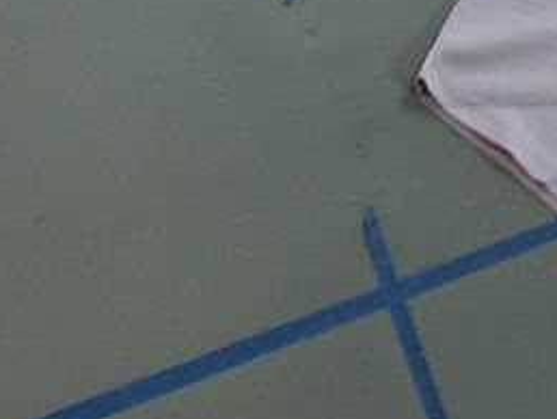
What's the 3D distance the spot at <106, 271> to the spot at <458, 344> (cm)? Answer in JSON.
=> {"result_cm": 17.0}
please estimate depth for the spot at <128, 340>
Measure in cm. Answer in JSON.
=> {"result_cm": 41.9}
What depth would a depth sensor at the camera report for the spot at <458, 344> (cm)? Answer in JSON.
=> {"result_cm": 47.4}
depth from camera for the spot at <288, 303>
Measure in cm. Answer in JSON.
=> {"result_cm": 44.8}
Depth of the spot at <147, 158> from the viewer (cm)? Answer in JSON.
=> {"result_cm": 44.0}
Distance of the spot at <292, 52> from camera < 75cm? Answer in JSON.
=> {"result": true}
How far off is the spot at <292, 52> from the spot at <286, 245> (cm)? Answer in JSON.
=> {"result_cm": 9.3}
